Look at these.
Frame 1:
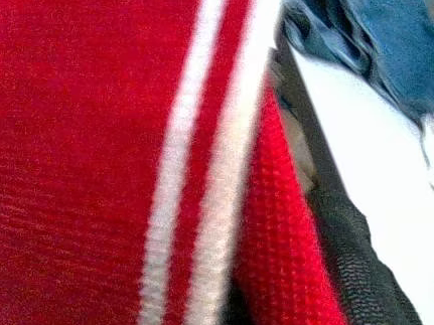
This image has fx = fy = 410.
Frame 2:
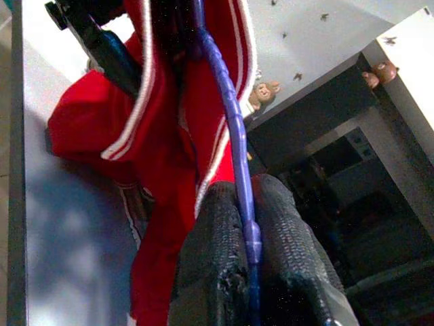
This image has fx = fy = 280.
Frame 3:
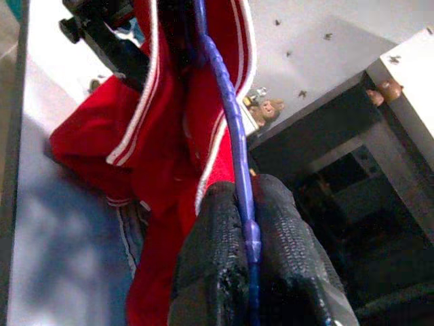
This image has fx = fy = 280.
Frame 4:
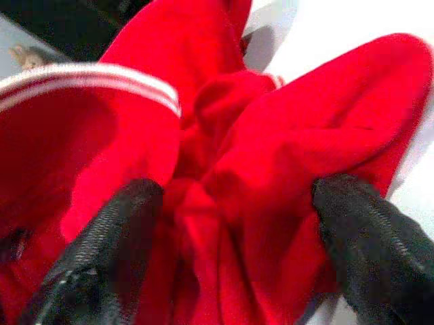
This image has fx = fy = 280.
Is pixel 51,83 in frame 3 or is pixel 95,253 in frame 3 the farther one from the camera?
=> pixel 51,83 in frame 3
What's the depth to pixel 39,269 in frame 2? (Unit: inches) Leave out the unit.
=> 6.3
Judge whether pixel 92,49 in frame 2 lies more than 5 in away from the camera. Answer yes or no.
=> yes
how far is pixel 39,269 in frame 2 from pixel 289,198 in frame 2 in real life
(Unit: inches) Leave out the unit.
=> 6.3
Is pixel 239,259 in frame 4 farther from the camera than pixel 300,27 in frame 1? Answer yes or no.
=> no
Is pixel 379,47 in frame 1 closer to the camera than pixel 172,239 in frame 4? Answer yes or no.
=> no
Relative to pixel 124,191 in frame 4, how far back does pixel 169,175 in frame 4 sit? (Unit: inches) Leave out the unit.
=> 1.3
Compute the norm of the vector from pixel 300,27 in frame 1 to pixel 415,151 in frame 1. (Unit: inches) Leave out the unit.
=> 6.4
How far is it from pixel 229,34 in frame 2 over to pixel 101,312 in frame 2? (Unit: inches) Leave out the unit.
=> 7.3
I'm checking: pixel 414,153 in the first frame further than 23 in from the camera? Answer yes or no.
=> no
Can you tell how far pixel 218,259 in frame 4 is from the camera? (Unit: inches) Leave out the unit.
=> 3.8
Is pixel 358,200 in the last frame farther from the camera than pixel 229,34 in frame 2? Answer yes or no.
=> no
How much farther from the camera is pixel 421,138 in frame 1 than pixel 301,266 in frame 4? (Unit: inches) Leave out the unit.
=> 10.8
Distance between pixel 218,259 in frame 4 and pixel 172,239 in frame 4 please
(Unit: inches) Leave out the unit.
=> 0.8
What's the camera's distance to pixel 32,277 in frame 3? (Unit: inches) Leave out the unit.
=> 6.4
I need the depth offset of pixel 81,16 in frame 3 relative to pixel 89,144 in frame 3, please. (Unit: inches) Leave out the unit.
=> -1.5
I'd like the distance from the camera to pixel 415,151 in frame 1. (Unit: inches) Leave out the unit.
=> 13.8
